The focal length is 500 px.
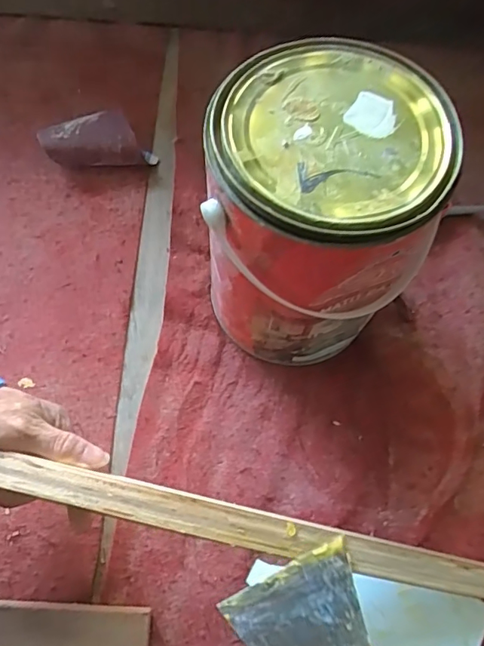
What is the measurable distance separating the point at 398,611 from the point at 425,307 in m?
0.309

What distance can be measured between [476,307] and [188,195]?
34.9 cm

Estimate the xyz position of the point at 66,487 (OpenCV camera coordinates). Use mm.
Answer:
(-123, 115, 352)

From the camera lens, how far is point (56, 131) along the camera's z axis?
0.592 metres

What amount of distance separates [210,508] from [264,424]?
0.508ft

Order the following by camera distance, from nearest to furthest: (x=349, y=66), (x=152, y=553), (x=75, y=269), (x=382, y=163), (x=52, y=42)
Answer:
(x=382, y=163)
(x=349, y=66)
(x=152, y=553)
(x=75, y=269)
(x=52, y=42)

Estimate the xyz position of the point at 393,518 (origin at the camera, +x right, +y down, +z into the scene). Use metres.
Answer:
(0.145, 0.186, 0.479)

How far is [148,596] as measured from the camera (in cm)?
44.5

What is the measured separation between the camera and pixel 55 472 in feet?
1.164

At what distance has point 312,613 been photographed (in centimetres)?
35.0

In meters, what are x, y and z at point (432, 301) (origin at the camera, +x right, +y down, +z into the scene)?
(0.218, -0.025, 0.575)

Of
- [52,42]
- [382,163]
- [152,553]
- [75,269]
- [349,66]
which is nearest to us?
[382,163]

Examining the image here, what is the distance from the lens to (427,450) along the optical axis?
505mm

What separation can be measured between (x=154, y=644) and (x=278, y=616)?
15.0 centimetres

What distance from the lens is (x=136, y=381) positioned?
51.9 centimetres

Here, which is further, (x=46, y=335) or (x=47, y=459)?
(x=46, y=335)

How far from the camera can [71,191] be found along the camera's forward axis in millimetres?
612

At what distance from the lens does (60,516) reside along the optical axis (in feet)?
1.527

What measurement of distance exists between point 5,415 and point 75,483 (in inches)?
2.71

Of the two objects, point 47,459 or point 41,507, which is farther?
point 41,507

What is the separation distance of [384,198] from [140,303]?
312 mm

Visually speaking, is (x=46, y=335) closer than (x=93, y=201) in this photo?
Yes

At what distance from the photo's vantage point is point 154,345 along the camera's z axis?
0.532 metres
